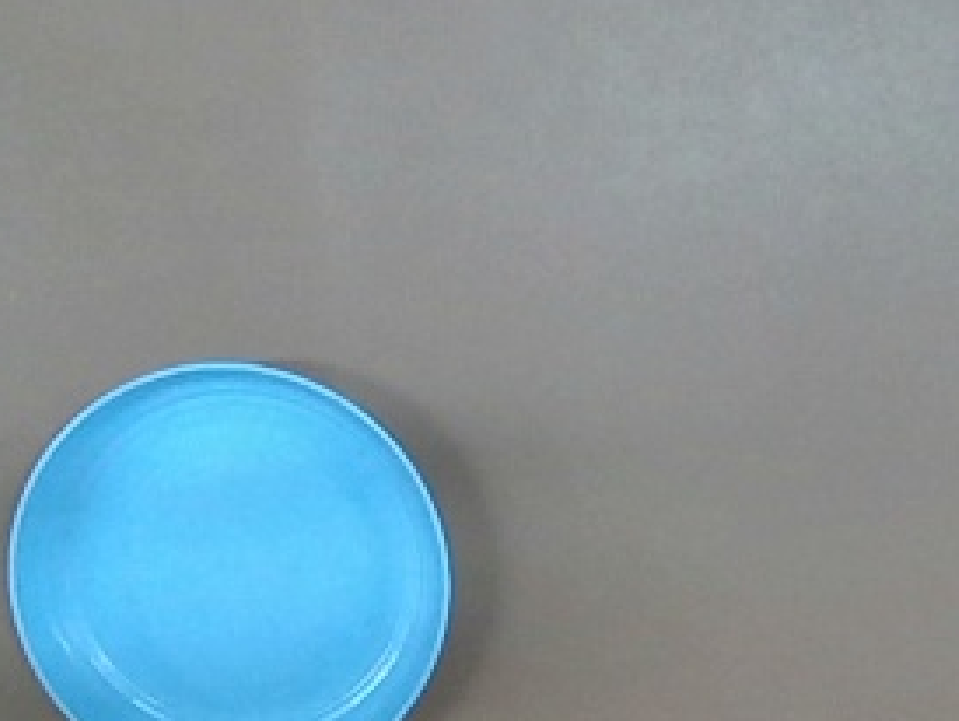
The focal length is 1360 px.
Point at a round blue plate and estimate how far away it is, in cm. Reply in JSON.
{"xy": [232, 575], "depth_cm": 62.1}
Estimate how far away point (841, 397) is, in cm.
61.6
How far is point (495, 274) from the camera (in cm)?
60.6
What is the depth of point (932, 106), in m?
0.594
